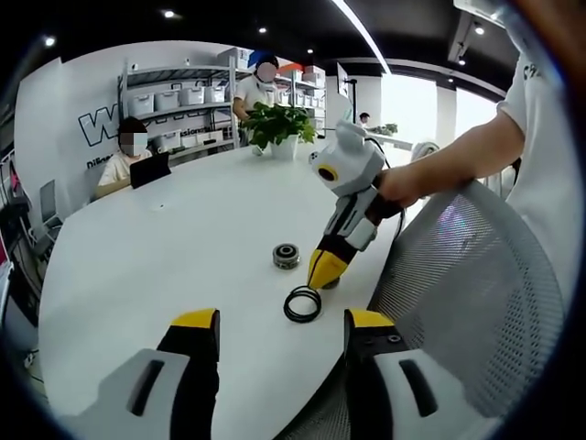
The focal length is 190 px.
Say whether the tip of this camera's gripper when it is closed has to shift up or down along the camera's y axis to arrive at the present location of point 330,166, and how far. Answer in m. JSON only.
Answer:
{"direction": "up", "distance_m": 0.124}

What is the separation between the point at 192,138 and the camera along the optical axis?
2.19 metres

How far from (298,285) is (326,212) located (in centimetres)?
22.9

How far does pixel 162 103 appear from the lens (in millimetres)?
1485

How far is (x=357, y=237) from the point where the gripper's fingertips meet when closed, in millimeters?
112

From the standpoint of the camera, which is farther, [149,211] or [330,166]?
[149,211]

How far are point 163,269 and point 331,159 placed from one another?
1.034ft

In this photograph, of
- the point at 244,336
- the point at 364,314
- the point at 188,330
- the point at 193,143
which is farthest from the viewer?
the point at 193,143

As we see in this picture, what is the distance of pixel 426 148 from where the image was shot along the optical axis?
27.02 inches

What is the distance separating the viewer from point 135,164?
0.66m

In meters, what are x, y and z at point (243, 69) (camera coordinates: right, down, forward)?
(-0.685, -2.281, 2.132)

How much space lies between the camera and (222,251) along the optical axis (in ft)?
1.07

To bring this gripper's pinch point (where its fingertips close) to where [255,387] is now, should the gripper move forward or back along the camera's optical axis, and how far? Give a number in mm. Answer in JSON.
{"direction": "forward", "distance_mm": 22}

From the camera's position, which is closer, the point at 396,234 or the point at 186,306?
the point at 186,306

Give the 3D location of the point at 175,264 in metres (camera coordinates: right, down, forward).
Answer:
(-0.201, 0.072, 0.293)

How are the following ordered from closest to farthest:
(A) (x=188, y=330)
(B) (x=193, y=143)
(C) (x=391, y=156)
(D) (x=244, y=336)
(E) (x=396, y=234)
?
(A) (x=188, y=330) < (D) (x=244, y=336) < (E) (x=396, y=234) < (C) (x=391, y=156) < (B) (x=193, y=143)

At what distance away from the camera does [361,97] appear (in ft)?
14.70

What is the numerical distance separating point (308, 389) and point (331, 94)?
623.6cm

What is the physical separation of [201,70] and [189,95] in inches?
23.10

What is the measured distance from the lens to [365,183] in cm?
20.4

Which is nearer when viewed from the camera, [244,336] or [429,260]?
[244,336]

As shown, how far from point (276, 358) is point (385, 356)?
153 millimetres

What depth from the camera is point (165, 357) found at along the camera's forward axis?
0.164 ft

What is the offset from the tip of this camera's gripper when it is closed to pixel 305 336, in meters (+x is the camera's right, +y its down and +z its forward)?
(0.015, 0.070, 0.076)

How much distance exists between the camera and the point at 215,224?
1.343 ft

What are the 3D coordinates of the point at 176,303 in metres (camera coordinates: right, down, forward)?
(-0.160, 0.114, 0.223)

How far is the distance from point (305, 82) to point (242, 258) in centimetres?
432.6
